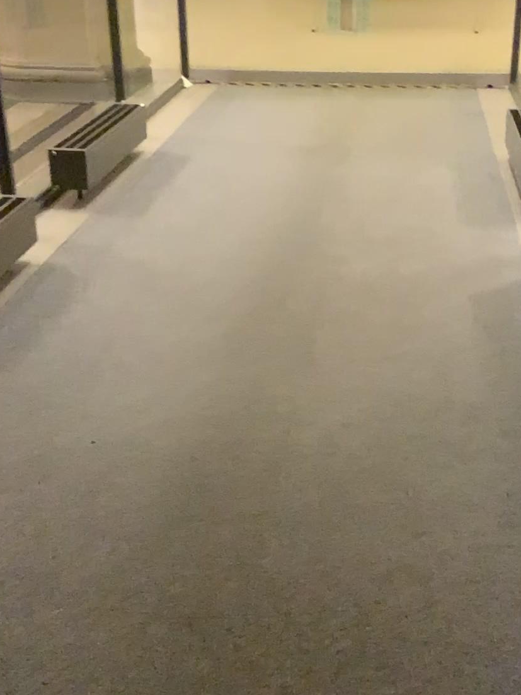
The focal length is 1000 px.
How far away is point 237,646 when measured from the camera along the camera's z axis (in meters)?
2.22

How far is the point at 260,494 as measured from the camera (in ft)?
9.06

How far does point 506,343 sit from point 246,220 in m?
1.69

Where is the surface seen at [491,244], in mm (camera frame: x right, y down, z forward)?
(1045, -465, 4468)

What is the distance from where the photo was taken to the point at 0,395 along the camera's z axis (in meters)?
3.34

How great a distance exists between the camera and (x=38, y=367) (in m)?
3.53

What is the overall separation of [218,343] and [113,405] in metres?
0.54

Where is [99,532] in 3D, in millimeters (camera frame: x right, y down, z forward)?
(-411, 475, 2628)

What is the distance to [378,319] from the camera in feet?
12.4

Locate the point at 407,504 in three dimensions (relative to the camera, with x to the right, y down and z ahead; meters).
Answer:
(0.39, 0.42, 2.69)

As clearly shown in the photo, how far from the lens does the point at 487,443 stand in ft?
9.74

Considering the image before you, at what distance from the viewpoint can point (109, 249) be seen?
4.56 metres

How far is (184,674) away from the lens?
2151 millimetres

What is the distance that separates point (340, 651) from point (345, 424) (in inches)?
39.1

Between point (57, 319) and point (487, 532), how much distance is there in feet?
6.50

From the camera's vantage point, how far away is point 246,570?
8.08ft
